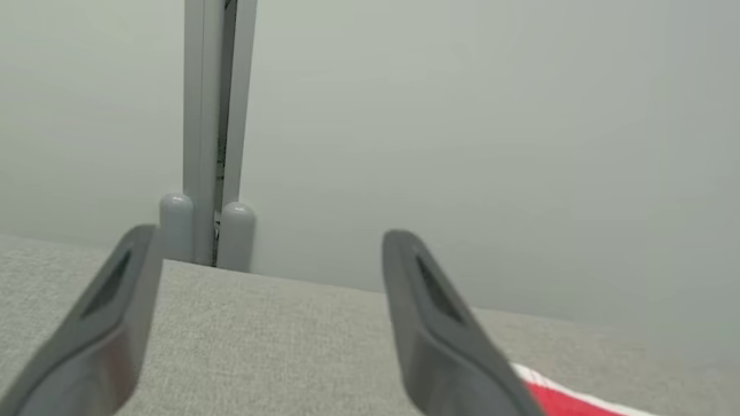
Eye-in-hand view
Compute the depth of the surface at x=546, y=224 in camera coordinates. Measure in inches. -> 24.1 inches
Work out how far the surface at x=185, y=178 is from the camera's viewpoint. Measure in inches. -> 22.8 inches
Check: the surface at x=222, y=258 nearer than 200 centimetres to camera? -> yes
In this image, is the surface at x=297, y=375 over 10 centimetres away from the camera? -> yes
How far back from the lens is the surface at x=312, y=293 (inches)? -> 13.3 inches
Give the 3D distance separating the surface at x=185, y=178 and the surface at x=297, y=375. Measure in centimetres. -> 36.7 centimetres
